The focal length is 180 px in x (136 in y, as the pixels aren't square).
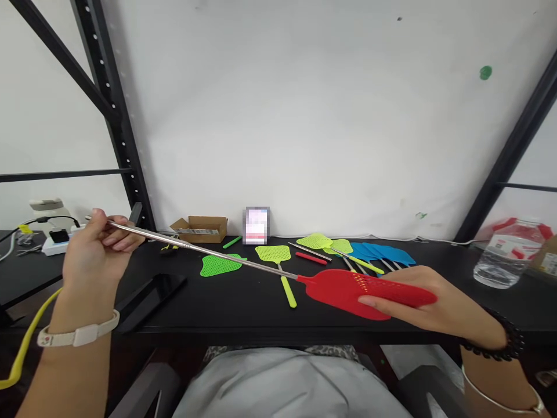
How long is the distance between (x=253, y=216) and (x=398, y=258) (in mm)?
474

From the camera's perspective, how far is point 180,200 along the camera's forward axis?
0.634 meters

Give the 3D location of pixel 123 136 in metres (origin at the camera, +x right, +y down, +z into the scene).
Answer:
(-0.422, -0.263, 0.517)

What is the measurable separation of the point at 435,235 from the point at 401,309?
72.8 cm

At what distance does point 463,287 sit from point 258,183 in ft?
3.407

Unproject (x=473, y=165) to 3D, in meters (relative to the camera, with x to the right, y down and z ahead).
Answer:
(0.640, -0.187, 0.590)

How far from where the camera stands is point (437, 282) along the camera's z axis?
0.159 metres

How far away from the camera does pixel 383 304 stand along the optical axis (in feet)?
0.558

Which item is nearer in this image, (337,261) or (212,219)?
(337,261)

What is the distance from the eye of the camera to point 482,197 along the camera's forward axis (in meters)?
0.623

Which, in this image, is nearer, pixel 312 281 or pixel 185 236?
pixel 312 281

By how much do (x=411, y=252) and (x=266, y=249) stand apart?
2.098 feet

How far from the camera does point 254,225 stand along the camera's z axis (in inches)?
24.47

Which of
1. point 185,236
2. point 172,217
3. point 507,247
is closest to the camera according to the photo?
point 507,247

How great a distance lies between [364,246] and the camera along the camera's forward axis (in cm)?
60.0

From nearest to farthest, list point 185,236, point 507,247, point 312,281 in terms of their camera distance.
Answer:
1. point 312,281
2. point 507,247
3. point 185,236

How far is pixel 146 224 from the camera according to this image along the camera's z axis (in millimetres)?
652

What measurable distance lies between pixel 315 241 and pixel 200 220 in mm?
417

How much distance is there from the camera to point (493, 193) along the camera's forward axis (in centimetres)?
61.1

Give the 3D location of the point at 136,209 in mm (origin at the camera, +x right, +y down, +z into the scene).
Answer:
(-459, 4, 609)

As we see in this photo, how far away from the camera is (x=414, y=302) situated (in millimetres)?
163

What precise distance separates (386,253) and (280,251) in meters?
0.325
